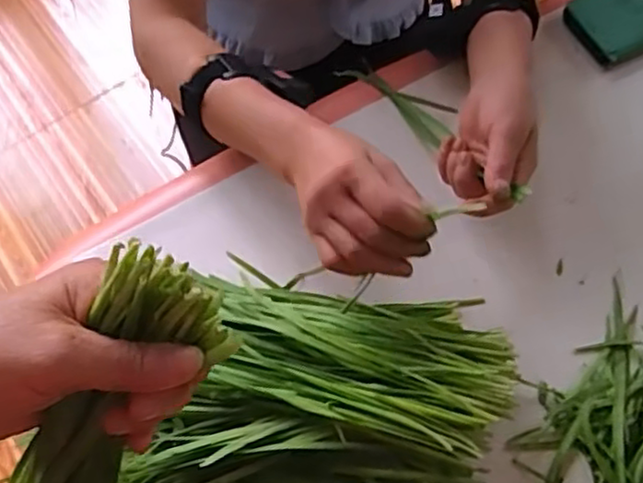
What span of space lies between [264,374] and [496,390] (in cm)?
16.2

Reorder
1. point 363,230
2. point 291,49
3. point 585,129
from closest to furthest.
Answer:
point 363,230 < point 585,129 < point 291,49

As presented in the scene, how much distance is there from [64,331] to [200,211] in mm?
358

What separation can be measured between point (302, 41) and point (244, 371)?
18.79 inches

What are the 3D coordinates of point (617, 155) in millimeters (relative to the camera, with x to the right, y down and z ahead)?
(267, -77, 627)

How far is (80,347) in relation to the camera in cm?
26.4

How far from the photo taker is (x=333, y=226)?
0.47 m

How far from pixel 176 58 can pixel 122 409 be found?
1.317 feet

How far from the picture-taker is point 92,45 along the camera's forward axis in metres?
1.76

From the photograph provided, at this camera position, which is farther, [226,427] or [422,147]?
[422,147]

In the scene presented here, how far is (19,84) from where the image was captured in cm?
163.7

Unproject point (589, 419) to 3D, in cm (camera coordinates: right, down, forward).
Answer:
(20.1, 13.4, 51.0)

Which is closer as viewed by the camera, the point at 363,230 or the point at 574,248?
the point at 363,230

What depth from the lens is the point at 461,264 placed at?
576 mm

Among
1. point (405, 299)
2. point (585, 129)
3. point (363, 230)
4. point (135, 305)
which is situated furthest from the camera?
point (585, 129)

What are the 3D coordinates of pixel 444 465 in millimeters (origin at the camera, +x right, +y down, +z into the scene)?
(84, 152, 461)

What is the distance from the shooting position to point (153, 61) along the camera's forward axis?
0.63 meters

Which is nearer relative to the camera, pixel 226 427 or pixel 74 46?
pixel 226 427

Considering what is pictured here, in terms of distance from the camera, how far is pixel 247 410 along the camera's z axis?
48.7 cm

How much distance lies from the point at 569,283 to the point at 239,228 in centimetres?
28.9

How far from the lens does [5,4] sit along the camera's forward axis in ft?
5.51

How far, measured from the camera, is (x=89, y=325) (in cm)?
27.7

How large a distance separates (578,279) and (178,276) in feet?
1.29
